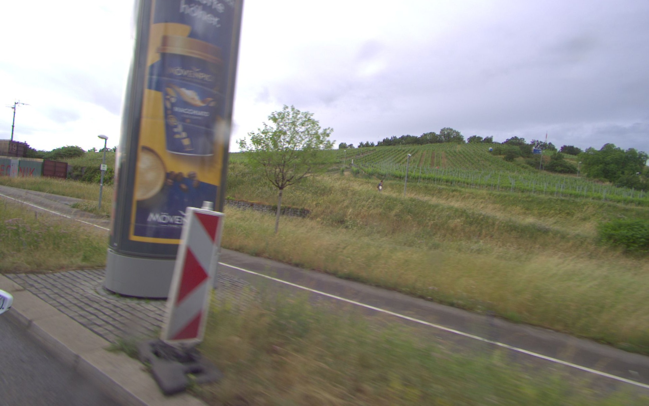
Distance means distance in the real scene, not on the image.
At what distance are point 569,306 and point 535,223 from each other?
56.3 feet

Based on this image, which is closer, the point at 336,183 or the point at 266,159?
the point at 266,159

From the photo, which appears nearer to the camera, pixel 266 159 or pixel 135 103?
pixel 135 103

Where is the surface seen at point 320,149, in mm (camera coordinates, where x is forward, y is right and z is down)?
(13093, -207, -2380)

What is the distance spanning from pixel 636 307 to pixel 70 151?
65596 millimetres

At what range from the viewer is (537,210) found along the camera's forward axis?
94.4 ft

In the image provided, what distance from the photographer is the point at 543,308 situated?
284 inches

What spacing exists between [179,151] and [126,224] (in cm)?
106

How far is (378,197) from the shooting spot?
26.0 meters

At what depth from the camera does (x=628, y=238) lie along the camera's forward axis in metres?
19.0

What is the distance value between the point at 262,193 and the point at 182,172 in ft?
83.0

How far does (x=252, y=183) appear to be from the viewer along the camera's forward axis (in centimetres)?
3249

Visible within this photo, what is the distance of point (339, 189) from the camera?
1089 inches

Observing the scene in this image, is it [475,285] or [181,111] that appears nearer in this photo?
[181,111]

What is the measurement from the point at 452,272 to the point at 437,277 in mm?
550

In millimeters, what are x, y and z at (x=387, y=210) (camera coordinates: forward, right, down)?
(24076, 4458, -122)

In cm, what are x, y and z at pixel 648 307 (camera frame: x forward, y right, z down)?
(682, 659, 187)

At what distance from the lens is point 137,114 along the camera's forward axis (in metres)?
4.08

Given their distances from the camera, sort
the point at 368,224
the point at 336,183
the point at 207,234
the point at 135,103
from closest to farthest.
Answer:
the point at 207,234 → the point at 135,103 → the point at 368,224 → the point at 336,183

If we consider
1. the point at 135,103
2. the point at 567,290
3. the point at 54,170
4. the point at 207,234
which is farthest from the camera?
the point at 54,170

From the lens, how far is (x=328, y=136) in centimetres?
1357

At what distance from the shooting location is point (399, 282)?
864cm

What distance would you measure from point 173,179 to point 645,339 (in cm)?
863
